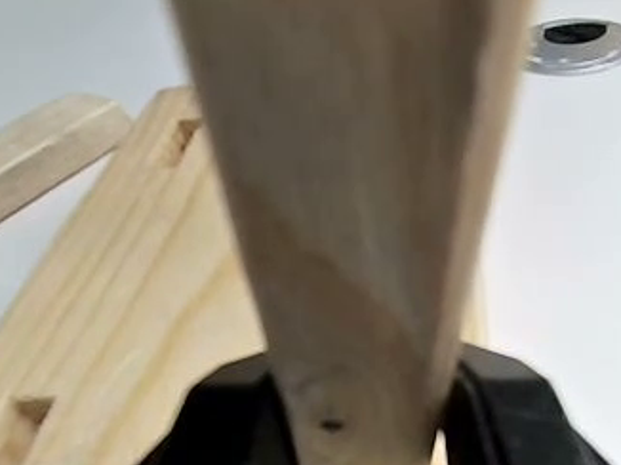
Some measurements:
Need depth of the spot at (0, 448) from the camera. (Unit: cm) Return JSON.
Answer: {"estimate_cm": 13.2}
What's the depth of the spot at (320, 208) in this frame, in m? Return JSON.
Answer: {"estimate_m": 0.052}
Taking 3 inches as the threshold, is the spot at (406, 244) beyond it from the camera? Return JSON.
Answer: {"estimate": false}
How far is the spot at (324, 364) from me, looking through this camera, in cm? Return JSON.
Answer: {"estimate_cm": 6.4}
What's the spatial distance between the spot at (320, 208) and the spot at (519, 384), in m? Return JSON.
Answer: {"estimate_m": 0.037}
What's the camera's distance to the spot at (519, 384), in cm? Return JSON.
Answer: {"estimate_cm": 7.0}
